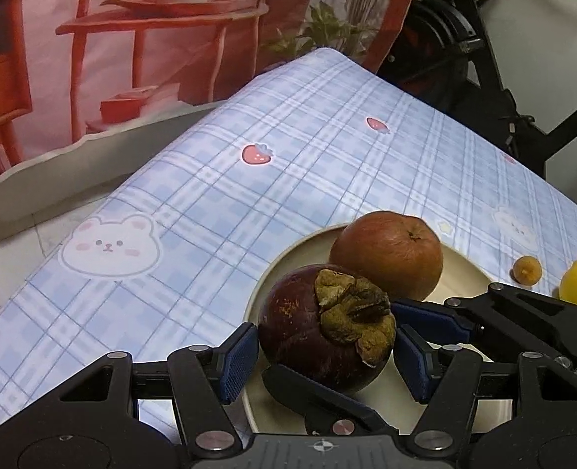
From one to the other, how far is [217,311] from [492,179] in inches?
13.90

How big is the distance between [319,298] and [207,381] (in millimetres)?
61

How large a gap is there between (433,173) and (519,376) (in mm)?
308

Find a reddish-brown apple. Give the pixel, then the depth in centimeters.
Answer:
(388, 255), 18.4 centimeters

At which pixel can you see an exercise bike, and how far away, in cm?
[489, 62], 92.0 cm

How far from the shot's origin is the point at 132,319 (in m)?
0.18

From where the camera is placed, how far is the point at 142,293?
7.73 inches

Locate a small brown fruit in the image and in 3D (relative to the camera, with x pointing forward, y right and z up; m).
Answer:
(526, 269), at (0.269, 0.202, -0.029)

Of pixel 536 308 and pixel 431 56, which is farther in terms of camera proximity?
pixel 431 56

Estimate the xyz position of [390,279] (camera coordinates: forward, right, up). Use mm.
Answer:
(185, 52, -23)

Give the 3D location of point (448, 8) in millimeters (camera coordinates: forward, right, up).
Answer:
(935, 487, 725)

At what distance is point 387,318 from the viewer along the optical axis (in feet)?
0.44

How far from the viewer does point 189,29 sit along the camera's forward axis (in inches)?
25.59

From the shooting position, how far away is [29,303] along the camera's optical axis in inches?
6.74

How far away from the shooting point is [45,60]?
0.49 m

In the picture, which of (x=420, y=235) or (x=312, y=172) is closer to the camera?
(x=420, y=235)

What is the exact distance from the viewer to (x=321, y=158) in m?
0.32

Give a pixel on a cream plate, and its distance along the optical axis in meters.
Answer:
(462, 277), 0.237 meters

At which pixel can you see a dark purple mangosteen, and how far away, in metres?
(325, 329), 0.128 metres

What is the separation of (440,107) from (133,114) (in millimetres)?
944

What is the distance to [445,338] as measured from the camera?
152mm

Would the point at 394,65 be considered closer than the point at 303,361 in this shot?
No

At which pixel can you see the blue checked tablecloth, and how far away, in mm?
(231, 204), 256 mm
